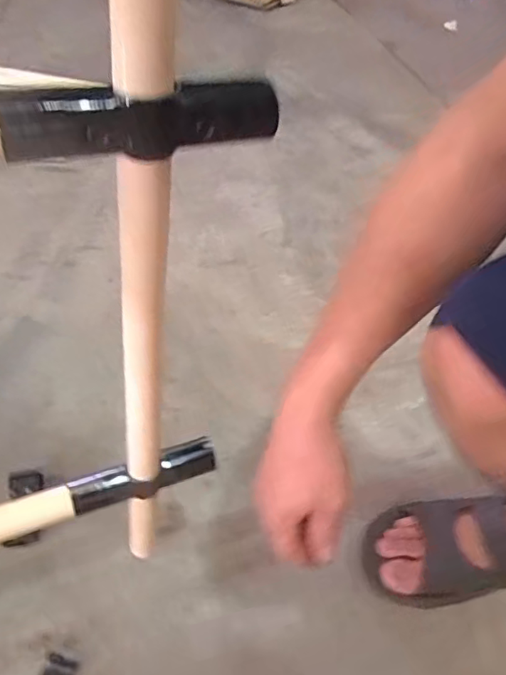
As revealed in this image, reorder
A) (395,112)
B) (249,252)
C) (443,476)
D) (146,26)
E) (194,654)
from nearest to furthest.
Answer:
(146,26) < (194,654) < (443,476) < (249,252) < (395,112)

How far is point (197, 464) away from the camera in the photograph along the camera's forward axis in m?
0.53

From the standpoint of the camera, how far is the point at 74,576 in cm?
60.1

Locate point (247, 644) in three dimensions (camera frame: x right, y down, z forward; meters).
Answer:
(-0.005, 0.309, 0.573)

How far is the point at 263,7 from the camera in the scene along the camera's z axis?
2114 millimetres

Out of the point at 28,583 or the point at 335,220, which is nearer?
the point at 28,583

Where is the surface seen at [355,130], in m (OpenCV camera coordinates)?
(0.270, -0.545, 1.433)

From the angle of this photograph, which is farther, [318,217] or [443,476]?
[318,217]

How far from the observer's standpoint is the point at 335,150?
135.1 centimetres

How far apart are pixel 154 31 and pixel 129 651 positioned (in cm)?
55.1

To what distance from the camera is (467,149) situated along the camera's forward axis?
13.75 inches

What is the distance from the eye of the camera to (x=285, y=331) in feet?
2.88

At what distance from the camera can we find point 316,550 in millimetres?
459

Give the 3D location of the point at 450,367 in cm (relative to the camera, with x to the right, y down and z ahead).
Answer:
(12.2, 1.8, 33.9)

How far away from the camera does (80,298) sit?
0.90 metres

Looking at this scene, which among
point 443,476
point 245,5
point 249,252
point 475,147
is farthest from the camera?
point 245,5

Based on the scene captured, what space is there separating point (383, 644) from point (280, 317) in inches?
19.07

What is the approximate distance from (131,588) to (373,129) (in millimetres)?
1277

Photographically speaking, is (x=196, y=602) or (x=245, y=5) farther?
(x=245, y=5)

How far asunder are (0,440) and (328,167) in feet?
3.02

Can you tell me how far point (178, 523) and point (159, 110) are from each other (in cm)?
50.1

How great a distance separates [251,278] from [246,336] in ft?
0.44

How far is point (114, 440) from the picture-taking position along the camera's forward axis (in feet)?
2.35
